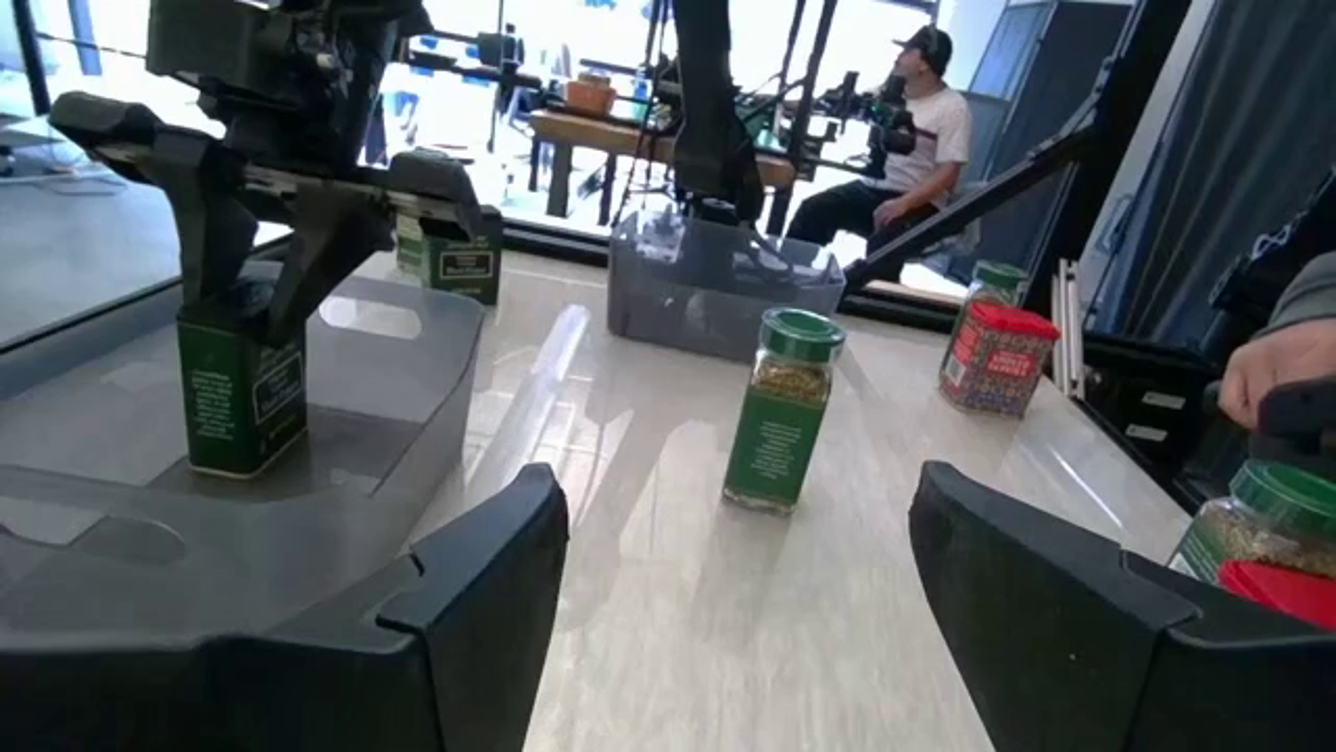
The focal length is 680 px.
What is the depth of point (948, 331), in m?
0.914
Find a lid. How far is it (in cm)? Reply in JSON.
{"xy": [800, 335], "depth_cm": 37.3}
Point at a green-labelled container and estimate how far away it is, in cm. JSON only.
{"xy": [785, 397], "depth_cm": 38.9}
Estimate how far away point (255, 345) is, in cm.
33.8
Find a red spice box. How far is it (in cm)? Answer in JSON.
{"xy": [1005, 341], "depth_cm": 62.5}
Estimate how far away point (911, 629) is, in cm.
33.7
